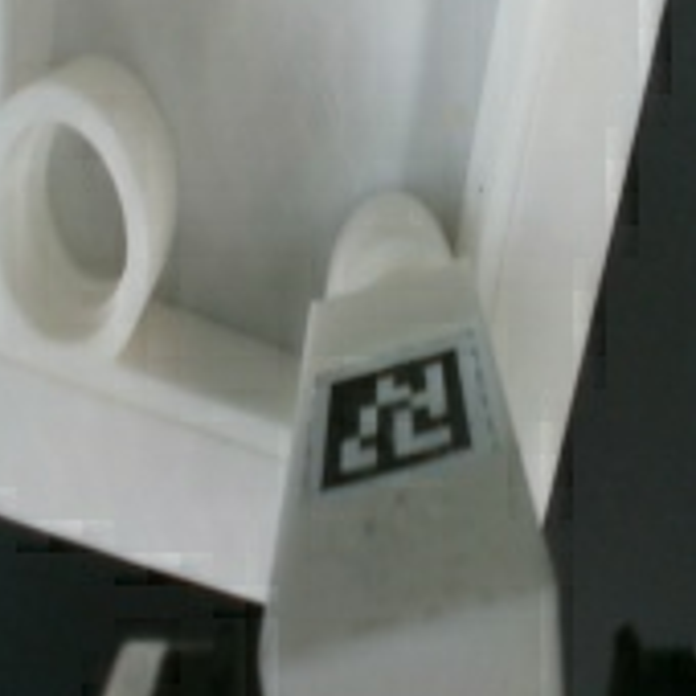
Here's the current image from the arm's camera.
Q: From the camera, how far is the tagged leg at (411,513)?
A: Looks like 77 mm.
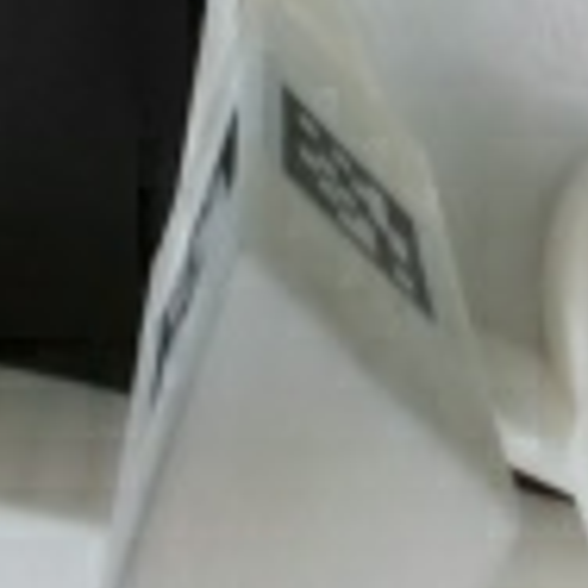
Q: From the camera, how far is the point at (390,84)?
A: Looks like 180 mm.
